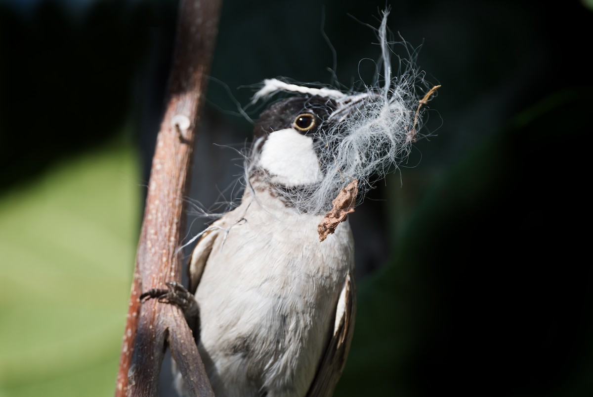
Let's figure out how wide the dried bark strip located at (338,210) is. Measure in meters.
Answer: 0.007 metres
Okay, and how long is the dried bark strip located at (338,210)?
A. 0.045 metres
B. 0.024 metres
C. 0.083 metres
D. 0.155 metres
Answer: B
